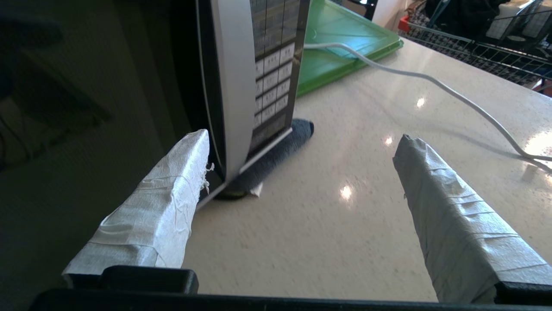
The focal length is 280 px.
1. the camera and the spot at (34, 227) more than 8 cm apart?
yes
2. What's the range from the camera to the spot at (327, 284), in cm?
27.0
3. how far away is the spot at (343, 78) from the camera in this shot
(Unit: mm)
513
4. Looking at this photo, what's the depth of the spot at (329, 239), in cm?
30.2
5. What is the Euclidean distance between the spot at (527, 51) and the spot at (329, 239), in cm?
97.0
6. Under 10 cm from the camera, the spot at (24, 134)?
no
